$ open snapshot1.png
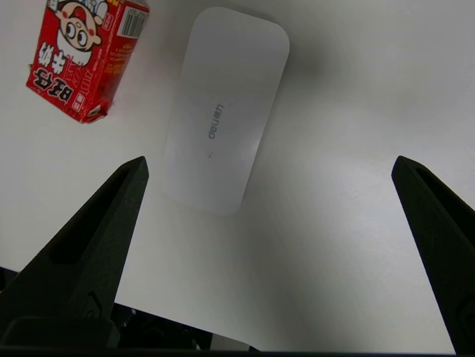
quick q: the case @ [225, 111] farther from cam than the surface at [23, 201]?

no

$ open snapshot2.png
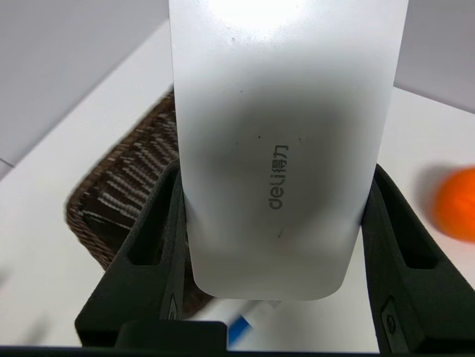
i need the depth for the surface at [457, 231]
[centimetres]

31.2 cm

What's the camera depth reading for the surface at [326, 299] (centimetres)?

34.0 cm

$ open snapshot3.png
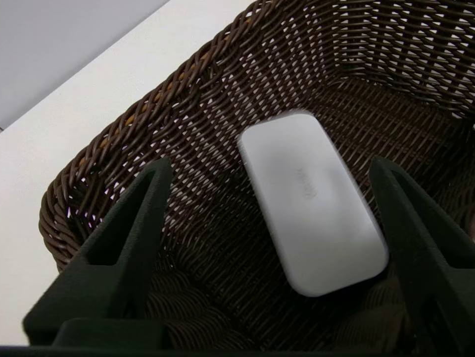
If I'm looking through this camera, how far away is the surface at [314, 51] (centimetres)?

30.8 cm

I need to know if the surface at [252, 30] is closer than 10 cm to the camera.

no

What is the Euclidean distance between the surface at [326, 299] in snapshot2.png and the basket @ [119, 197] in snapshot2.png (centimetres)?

26.4 cm

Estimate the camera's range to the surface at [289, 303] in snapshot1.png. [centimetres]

27.6 cm

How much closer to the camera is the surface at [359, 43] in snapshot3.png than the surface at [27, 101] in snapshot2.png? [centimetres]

19.9 cm

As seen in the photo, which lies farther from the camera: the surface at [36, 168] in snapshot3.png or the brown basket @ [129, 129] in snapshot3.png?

the surface at [36, 168] in snapshot3.png

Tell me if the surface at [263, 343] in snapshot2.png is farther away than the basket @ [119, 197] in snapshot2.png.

no

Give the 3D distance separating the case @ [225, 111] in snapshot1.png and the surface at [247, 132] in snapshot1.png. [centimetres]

2.2 cm

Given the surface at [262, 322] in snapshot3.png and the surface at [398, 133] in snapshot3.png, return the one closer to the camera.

the surface at [262, 322] in snapshot3.png

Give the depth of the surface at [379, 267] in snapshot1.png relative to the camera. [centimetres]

25.1 cm

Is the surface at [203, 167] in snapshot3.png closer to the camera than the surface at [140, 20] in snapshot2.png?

yes

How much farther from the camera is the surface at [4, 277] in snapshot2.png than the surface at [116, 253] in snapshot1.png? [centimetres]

32.9 cm

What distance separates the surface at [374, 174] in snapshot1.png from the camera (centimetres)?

23.2 cm

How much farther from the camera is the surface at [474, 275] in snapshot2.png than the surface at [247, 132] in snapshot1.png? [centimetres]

8.1 cm

